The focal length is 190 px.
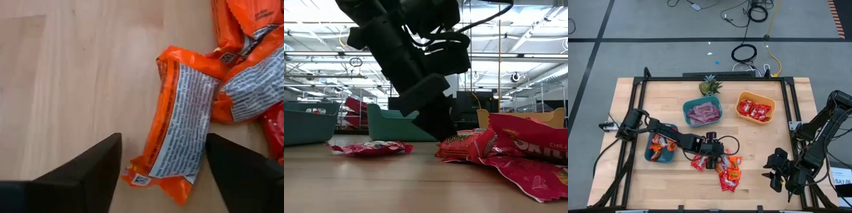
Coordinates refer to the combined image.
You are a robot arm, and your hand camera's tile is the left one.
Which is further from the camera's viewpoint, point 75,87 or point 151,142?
point 75,87

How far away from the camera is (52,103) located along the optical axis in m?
0.134

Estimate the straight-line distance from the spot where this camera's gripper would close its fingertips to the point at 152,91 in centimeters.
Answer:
3.4

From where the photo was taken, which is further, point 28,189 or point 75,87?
point 75,87

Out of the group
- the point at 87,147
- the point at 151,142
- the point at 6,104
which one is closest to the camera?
the point at 151,142

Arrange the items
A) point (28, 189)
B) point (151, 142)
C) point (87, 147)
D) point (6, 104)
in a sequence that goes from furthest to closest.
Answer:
1. point (6, 104)
2. point (87, 147)
3. point (151, 142)
4. point (28, 189)

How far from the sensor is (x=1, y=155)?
13.1 cm

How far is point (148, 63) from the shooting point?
12.9 centimetres

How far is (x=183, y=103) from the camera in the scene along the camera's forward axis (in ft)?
0.314

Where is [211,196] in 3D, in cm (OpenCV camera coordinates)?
(3.7, 4.8, 10.0)

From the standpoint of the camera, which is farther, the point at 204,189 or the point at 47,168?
the point at 47,168

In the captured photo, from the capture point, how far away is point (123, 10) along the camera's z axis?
0.479 ft

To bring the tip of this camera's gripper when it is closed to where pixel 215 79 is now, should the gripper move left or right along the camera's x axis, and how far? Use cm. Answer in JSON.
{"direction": "right", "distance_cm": 2.5}

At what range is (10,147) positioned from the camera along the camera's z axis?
0.430 ft

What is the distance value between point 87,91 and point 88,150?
62 mm

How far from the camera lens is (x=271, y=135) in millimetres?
96

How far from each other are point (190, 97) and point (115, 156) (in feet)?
0.154

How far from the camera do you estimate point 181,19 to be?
13.4 cm

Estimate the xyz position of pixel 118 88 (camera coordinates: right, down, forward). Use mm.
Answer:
(-16, -12, 128)

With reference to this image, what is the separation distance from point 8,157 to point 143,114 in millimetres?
94

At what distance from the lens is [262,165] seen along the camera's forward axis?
65mm

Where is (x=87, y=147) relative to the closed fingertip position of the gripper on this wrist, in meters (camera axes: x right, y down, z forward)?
(-0.049, 0.005, 0.012)

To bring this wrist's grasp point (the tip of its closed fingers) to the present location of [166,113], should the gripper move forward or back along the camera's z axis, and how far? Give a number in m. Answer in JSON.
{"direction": "back", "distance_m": 0.018}

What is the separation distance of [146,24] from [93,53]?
44 millimetres

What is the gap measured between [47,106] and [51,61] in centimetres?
3.5

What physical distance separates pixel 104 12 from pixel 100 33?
1.9 centimetres

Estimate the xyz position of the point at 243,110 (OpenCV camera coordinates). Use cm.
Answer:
(5.0, 0.2, 9.2)
